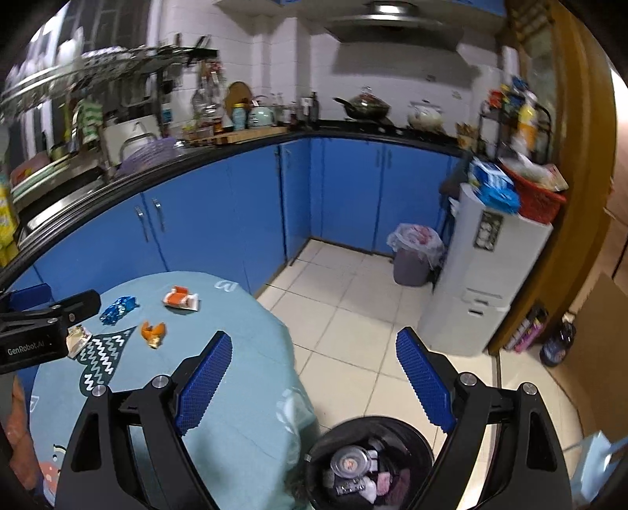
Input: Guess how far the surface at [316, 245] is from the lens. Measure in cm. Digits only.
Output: 170.8
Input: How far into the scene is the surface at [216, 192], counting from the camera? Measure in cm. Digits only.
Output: 80.4
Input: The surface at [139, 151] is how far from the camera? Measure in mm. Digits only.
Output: 595
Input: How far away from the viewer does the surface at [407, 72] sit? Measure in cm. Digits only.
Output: 121.9
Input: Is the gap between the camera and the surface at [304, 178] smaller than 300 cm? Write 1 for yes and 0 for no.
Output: 1
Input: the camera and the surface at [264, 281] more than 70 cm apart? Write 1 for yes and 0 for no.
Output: 1
